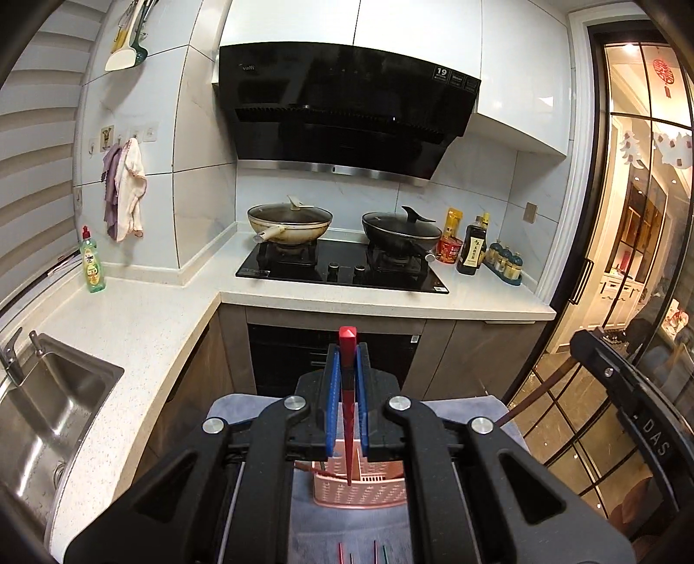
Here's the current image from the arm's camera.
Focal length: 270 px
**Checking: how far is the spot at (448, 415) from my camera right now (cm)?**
About 51.5 centimetres

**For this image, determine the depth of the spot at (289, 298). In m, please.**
About 0.783 metres

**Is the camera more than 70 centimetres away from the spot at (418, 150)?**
Yes

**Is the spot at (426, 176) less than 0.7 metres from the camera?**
No

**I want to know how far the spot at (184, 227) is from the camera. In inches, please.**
About 28.6 inches

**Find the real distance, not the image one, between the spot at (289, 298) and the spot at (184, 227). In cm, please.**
About 41.9 centimetres

